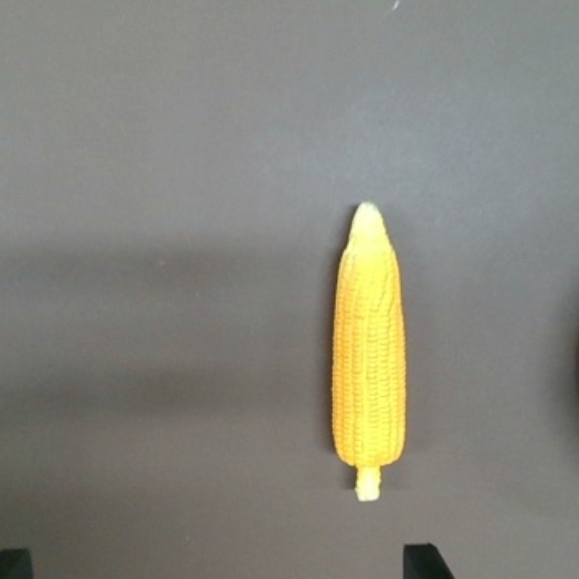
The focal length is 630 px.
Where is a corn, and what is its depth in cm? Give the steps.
Pixel: (370, 357)
Edge pixels: (368, 201), (368, 500)
Apparent size = 500 - 201 = 299 px
Physical size ≈ 20.4 cm
Depth = focal length · physical size / apparent size = 630 · 20.4 / 299 = 43.0 cm
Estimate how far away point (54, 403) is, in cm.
46.8
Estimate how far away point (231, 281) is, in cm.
44.5
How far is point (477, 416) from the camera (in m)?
0.455
